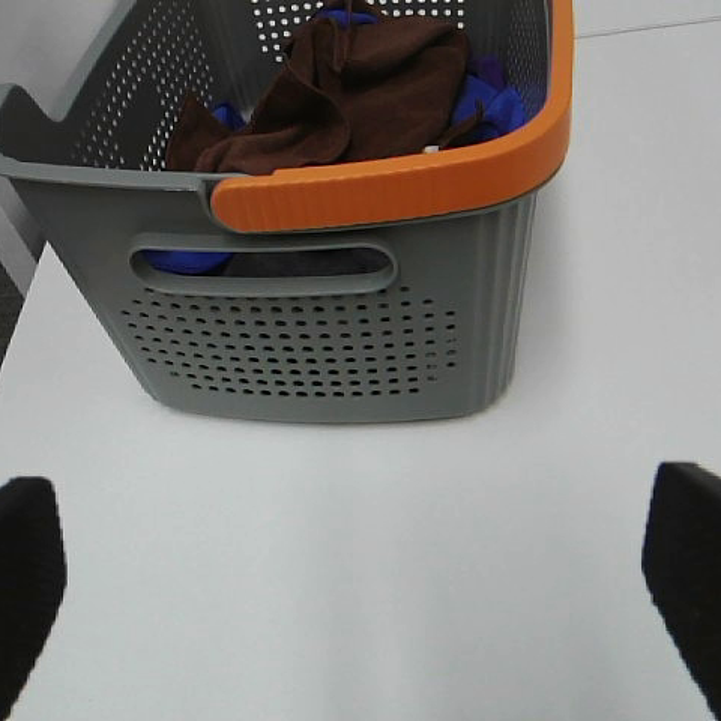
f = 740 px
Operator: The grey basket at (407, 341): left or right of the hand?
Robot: Right.
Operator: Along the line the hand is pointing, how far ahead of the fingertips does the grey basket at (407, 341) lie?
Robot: 24.0 cm.
